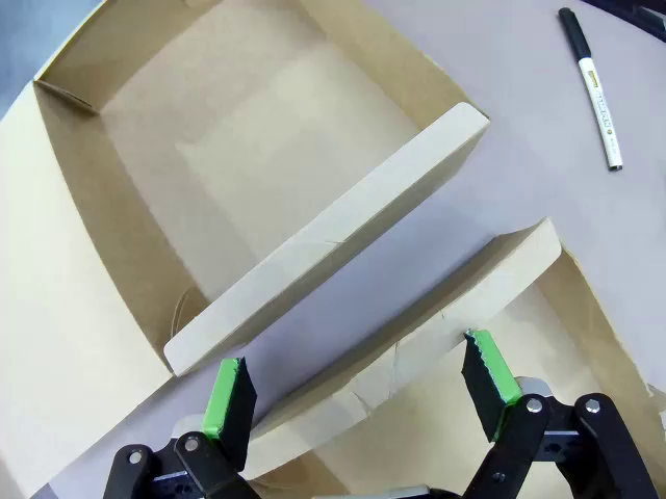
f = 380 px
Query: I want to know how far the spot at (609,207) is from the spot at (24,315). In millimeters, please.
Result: 386 millimeters
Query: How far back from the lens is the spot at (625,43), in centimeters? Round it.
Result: 22 centimeters
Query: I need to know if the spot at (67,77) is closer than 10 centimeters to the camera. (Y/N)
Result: N
